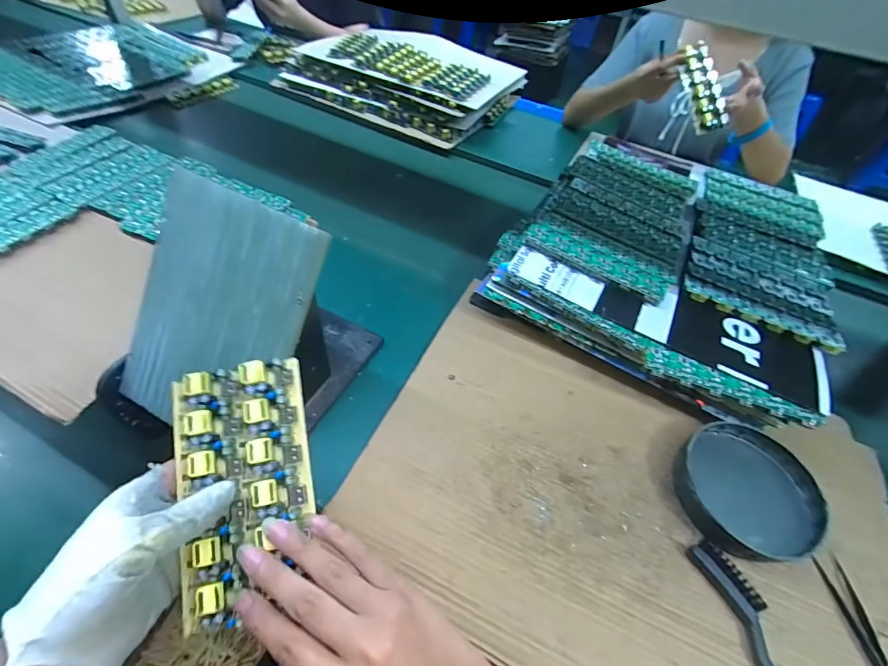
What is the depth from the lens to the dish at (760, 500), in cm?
41.6
